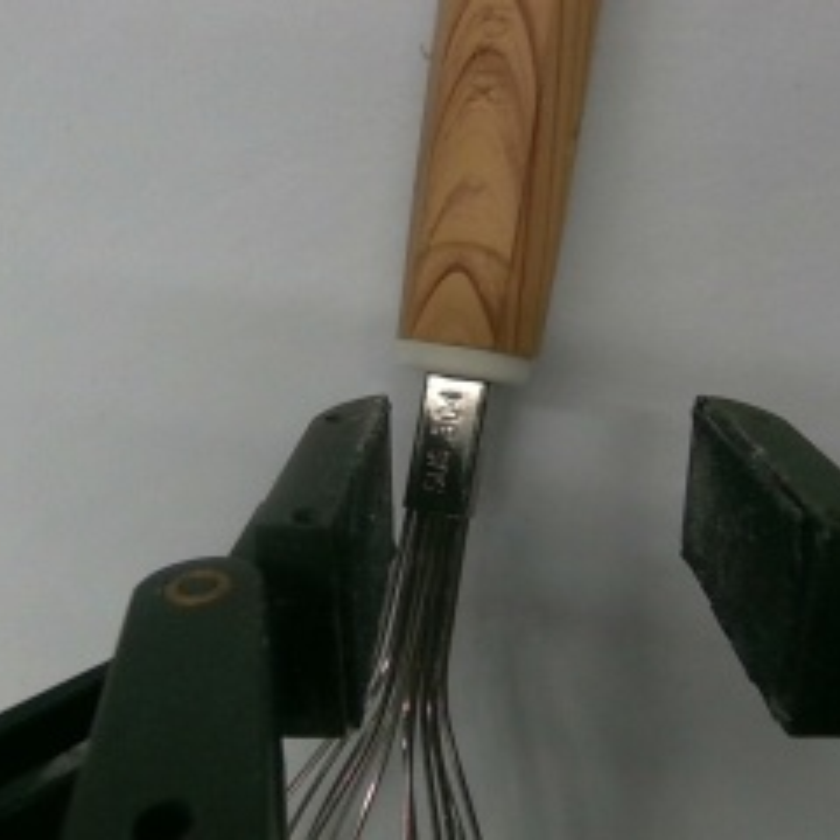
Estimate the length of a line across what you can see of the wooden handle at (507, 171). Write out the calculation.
Actual size: about 2.0 cm
Endpoints: (422, 158), (567, 181)
Size in the image = sqrt((567 - 422)^2 + (181 - 158)^2) = 147 px
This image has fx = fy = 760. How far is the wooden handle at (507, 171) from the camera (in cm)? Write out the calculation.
Distance from the camera = focal length * actual size / size in the image = 760 * 2.0 / 147 = 10.3 cm
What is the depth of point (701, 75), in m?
0.116
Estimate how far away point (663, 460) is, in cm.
12.3
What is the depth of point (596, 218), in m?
0.120
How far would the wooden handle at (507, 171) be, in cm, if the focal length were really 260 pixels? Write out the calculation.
Distance from the camera = focal length * actual size / size in the image = 260 * 2.0 / 147 = 3.5 cm
